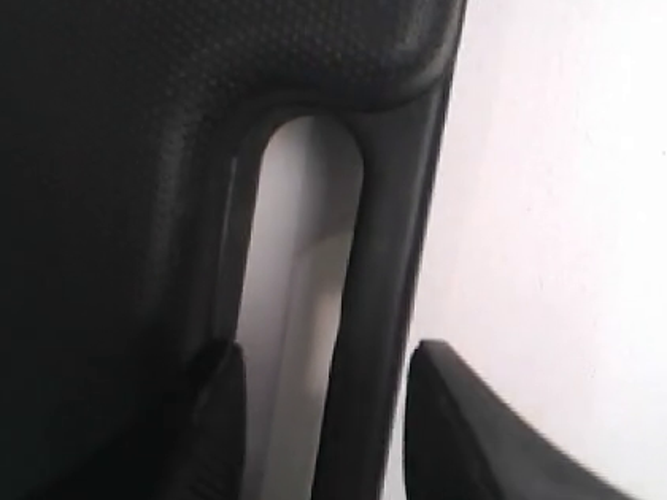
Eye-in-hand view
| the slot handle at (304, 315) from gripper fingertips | 7.1 centimeters |
